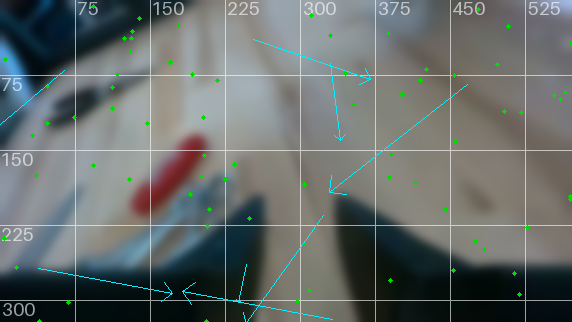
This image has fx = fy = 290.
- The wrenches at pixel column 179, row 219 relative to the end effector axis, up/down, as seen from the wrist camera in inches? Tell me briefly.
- Should be 2 inches down.
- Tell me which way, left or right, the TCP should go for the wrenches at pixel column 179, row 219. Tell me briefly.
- Left, no doubt.
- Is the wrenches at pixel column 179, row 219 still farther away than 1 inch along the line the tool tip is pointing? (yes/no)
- yes
